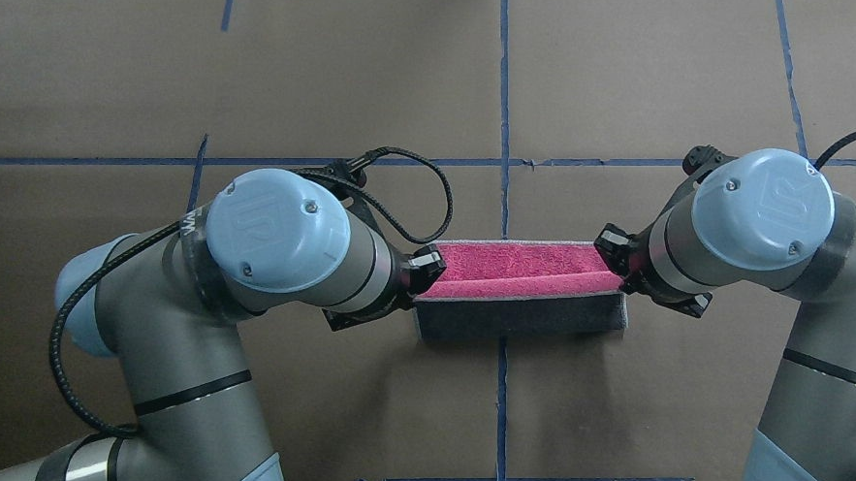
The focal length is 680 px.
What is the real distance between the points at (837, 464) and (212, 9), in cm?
97.1
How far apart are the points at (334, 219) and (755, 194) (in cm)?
26.5
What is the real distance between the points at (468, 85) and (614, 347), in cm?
40.8
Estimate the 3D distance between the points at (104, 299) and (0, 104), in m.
0.699
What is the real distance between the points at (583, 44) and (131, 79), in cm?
63.0
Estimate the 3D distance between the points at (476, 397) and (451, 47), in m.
0.490
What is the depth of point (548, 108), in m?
0.928
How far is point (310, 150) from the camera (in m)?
0.902
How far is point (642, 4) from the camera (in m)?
0.991
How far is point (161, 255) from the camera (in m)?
0.433
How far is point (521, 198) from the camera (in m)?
0.879
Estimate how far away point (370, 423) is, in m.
0.778
